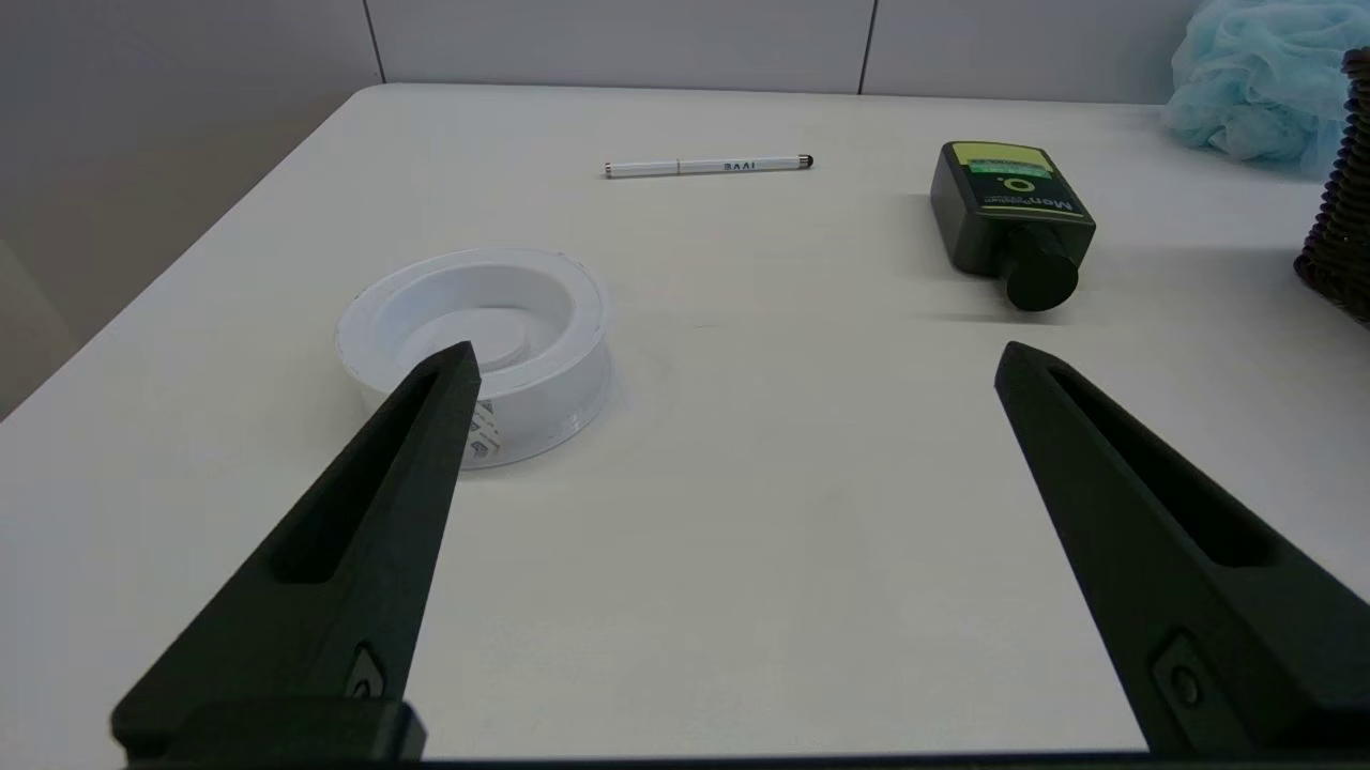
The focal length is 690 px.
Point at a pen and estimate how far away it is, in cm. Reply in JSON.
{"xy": [792, 162], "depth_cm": 46.3}
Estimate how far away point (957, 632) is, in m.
0.212
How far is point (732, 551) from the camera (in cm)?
23.2
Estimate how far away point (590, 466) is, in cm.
25.8
